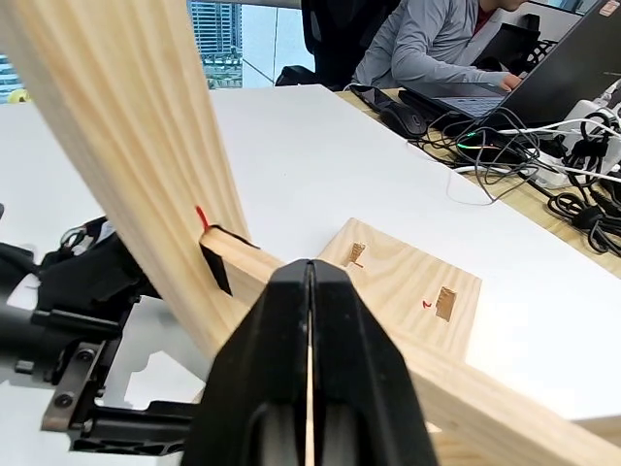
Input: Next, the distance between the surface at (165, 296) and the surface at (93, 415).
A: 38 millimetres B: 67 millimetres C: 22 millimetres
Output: B
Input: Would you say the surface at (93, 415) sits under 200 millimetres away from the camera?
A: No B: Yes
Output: B
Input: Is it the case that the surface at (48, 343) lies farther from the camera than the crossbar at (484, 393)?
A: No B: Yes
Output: B
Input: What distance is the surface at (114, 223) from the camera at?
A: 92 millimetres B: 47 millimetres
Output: A
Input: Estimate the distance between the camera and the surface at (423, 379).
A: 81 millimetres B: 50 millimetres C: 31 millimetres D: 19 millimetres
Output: A
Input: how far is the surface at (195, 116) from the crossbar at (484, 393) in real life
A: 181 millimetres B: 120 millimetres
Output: B
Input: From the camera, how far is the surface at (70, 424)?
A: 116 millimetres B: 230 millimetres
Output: A
